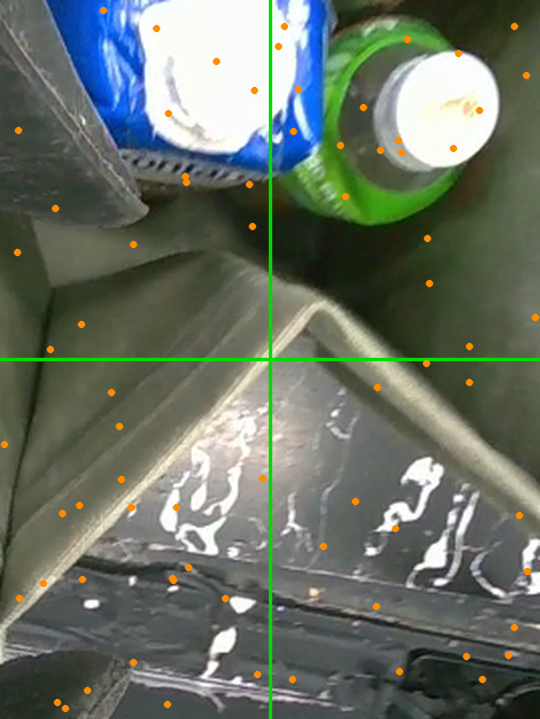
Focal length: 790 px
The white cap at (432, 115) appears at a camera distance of 23.0 cm.
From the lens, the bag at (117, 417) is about 19.6 cm away.
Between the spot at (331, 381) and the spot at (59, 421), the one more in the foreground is the spot at (59, 421).
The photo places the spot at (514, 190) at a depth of 26.3 cm.
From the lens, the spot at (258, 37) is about 19.1 cm away.
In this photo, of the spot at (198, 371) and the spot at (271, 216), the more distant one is the spot at (271, 216).
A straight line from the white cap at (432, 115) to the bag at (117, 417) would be 12.1 cm long.
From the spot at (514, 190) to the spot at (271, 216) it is 19.0 cm.
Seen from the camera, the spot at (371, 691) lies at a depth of 52.6 cm.
